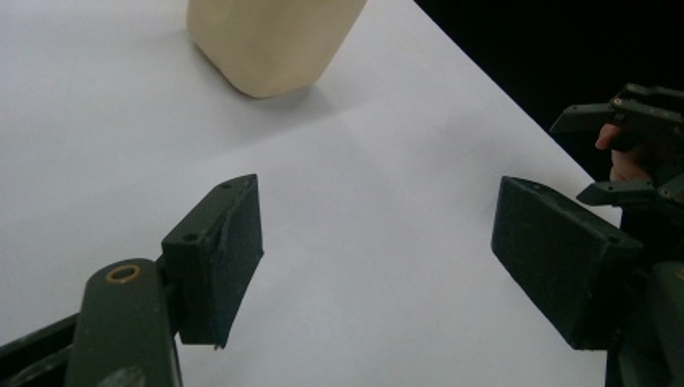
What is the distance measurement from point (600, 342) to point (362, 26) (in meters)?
0.39

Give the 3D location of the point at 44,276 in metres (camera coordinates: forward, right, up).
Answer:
(0.135, -0.116, -0.032)

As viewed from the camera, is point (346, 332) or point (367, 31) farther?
point (367, 31)

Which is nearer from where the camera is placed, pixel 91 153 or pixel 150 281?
pixel 150 281

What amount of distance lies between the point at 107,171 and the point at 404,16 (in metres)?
0.42

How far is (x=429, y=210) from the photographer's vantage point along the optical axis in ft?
0.90

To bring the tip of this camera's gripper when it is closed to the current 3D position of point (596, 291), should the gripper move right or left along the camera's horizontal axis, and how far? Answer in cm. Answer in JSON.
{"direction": "right", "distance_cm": 4.1}

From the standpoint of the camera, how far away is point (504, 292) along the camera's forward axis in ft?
0.86

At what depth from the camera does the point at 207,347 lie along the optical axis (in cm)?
14.9

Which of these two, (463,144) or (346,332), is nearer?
(346,332)

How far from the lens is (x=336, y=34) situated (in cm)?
23.2

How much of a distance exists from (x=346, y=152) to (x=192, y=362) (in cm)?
16.8

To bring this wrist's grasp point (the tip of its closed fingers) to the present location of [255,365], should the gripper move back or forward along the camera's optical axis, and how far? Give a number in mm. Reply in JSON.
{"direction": "forward", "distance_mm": 43}

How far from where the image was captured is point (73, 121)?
17.4 cm

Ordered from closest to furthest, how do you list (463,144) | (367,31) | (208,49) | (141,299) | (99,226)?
1. (141,299)
2. (99,226)
3. (208,49)
4. (463,144)
5. (367,31)

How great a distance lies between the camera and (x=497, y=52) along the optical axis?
1.08 metres

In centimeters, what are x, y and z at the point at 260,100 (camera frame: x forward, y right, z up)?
(24.7, -5.8, 6.6)

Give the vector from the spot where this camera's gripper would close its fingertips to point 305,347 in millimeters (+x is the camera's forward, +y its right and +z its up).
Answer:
(59, -28, -73)

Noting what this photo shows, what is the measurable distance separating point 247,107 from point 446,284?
18.1 cm

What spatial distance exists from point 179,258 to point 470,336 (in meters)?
0.21

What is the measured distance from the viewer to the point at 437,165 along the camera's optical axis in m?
0.31

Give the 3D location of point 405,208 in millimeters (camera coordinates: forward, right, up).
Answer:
(260, 47, -11)

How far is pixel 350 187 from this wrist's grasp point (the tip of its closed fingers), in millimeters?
133

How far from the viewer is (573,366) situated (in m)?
0.26

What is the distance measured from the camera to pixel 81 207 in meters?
0.15

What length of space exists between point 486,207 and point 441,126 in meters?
0.09

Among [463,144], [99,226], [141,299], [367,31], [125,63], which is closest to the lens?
[141,299]
